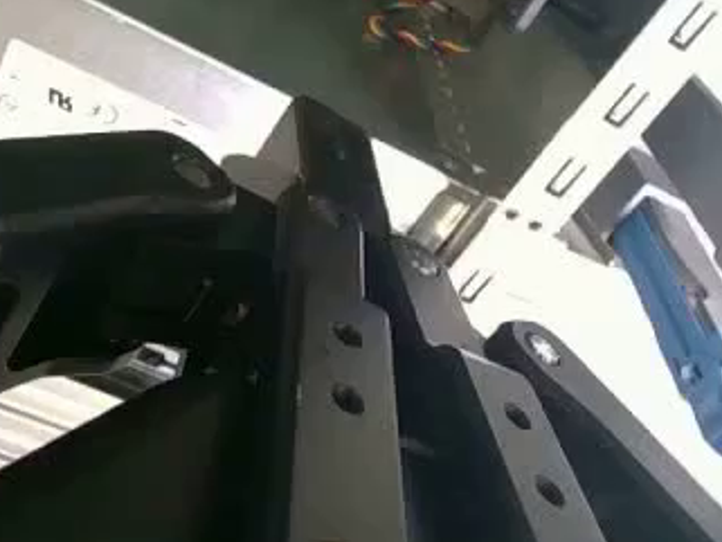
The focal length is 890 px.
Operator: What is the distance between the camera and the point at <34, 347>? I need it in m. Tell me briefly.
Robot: In camera coordinates, the point at <34, 347> has a depth of 0.099 metres.
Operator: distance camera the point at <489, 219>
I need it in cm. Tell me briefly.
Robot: The z-distance from the camera to the point at <489, 219> is 22.2 centimetres.
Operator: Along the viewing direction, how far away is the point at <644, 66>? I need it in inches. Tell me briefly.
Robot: The depth of the point at <644, 66> is 7.8 inches.
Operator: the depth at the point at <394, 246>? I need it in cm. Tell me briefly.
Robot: The point at <394, 246> lies at roughly 12.2 centimetres from the camera.
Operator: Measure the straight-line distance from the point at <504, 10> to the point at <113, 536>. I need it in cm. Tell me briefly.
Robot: The distance of the point at <504, 10> from the point at <113, 536> is about 17.6 centimetres.
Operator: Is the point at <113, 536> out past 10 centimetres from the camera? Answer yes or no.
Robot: No.
